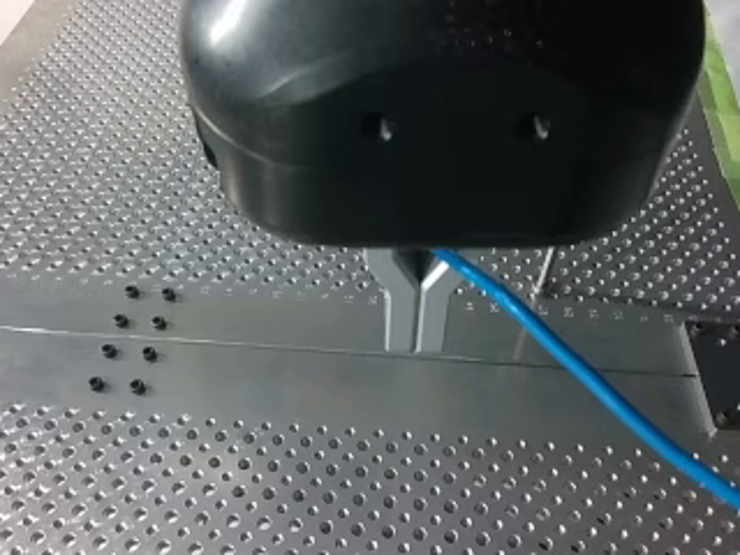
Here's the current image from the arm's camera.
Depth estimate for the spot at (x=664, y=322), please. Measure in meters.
0.569 m
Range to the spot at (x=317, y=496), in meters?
0.461 m
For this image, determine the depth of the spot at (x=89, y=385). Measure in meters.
0.510 m
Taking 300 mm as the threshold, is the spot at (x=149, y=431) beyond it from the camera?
yes
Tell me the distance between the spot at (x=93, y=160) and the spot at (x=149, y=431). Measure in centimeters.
31.7 cm
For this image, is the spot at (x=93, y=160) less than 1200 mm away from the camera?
yes
